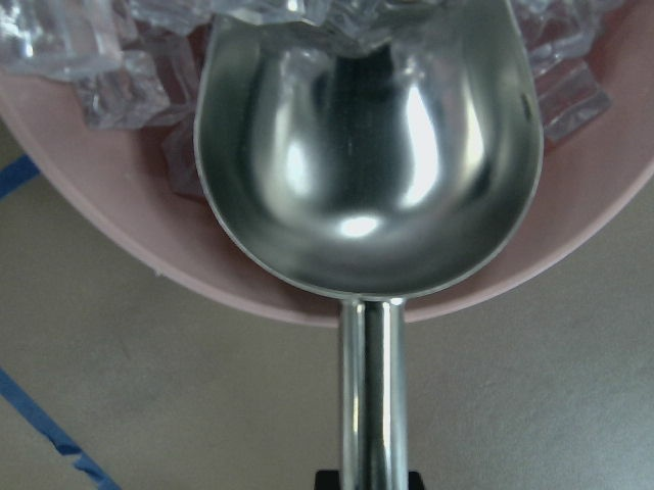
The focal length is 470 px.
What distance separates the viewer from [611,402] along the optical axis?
279 mm

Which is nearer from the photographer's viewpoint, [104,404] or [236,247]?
[236,247]

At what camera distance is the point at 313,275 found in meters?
0.13

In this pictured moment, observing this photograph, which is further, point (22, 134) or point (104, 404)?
point (104, 404)

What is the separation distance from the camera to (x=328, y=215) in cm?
13.2

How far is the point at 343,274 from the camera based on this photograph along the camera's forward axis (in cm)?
12.6

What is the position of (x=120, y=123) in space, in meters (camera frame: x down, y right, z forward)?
(-0.035, -0.061, 0.138)

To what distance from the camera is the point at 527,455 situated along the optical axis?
28.3 centimetres

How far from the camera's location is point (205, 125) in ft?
0.42

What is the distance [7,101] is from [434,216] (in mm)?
111

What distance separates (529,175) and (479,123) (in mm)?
20

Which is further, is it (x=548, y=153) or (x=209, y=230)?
(x=548, y=153)

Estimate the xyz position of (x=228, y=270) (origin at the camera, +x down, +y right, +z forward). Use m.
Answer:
(0.008, -0.029, 0.137)

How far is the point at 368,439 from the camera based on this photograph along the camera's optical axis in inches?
4.23

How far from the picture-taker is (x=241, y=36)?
12.9cm

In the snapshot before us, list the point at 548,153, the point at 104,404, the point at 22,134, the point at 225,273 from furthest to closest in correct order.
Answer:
the point at 104,404 > the point at 548,153 > the point at 225,273 > the point at 22,134

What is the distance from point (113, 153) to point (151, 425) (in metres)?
0.17

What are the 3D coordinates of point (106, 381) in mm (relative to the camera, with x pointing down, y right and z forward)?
(69, -111, 236)

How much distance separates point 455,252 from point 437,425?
17.1cm

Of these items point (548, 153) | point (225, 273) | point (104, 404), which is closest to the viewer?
point (225, 273)

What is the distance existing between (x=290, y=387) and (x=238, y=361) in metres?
0.03

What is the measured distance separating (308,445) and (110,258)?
5.69 inches

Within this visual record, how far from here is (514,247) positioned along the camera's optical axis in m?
0.15
